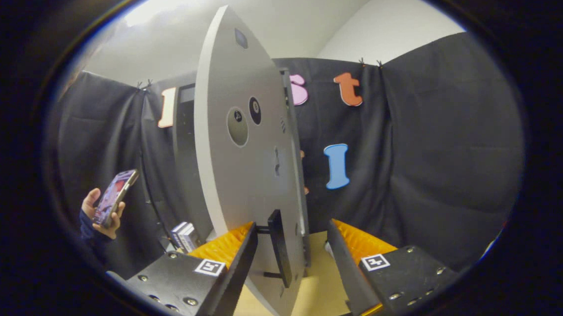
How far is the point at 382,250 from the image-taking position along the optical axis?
2.99 inches

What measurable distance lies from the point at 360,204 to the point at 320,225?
35.3 cm

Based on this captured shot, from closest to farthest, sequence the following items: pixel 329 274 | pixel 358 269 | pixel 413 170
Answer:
1. pixel 358 269
2. pixel 329 274
3. pixel 413 170

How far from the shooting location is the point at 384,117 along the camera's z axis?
1.00 metres

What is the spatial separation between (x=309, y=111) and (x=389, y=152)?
0.69m

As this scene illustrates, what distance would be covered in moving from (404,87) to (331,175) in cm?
92.7

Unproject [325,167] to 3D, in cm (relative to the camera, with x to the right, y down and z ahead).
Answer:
(29.7, 7.5, 106.6)

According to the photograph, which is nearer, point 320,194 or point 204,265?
point 204,265

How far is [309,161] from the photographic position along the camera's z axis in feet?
3.49

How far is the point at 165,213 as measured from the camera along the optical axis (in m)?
0.69

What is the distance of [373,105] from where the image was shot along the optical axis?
100.8cm

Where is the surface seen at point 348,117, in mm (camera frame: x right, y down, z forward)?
(466, -326, 1032)

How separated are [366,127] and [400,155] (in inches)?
13.83

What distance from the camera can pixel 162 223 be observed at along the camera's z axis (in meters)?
0.69

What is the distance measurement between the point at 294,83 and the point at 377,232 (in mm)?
1520

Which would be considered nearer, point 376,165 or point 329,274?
point 329,274

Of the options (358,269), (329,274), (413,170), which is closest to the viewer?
(358,269)

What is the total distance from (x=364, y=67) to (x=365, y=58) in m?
0.27

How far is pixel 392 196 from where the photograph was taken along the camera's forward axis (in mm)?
995

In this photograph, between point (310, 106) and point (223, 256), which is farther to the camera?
point (310, 106)

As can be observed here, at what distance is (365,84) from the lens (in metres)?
0.99

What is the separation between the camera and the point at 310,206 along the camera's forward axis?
108.6 centimetres

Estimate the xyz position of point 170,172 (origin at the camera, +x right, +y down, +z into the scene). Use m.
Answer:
(-0.580, 0.081, 0.705)
